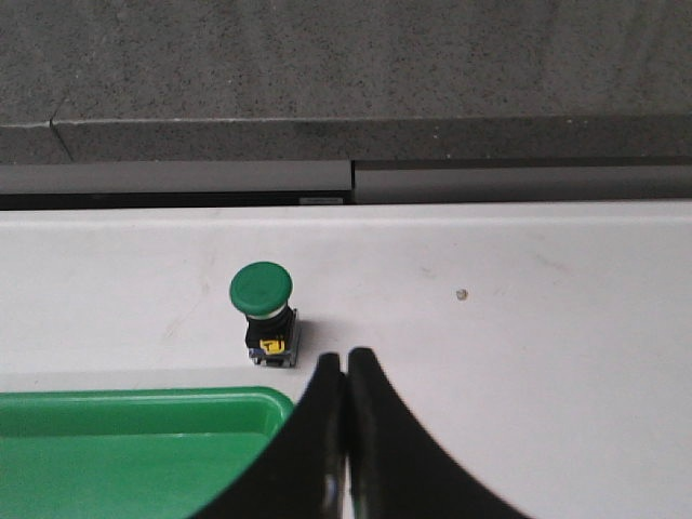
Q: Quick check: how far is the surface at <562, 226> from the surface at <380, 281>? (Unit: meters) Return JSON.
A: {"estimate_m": 0.161}
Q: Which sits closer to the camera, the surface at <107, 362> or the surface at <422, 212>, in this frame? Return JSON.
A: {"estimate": "surface at <107, 362>"}
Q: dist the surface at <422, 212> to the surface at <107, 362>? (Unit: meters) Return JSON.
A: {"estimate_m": 0.272}
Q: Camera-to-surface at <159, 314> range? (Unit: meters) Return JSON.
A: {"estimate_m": 0.406}
